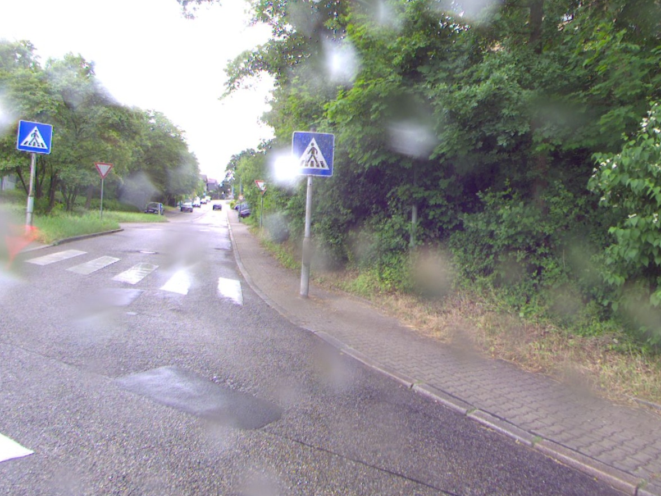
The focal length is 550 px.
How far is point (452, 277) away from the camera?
10192 millimetres

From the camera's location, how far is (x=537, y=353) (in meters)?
7.02

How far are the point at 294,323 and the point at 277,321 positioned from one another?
0.92ft

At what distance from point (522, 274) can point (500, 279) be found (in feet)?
1.29

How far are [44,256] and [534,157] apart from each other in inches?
441

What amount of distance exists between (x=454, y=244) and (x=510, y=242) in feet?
7.68

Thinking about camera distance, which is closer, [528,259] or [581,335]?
[581,335]

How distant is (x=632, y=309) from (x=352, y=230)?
28.6 ft

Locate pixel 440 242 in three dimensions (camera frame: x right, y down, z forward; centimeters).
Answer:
(217, -10, 1078)

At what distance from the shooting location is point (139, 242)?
21.3m

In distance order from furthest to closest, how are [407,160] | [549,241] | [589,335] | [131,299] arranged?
[407,160] → [131,299] → [549,241] → [589,335]

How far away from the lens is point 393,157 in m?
10.1

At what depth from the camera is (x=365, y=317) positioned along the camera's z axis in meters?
9.45

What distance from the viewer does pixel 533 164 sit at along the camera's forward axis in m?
9.29

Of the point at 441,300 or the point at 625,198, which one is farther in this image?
the point at 441,300

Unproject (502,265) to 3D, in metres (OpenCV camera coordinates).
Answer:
(2.97, 0.29, 9.34)

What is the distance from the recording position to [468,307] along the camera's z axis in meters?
9.18

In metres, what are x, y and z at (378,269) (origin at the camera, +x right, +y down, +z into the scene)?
(0.99, 0.43, 11.24)

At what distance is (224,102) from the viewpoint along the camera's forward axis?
31070mm

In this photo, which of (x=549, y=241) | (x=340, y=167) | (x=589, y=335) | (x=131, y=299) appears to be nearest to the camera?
(x=589, y=335)

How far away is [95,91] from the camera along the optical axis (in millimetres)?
20209

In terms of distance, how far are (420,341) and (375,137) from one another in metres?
4.22

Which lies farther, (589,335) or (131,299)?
(131,299)
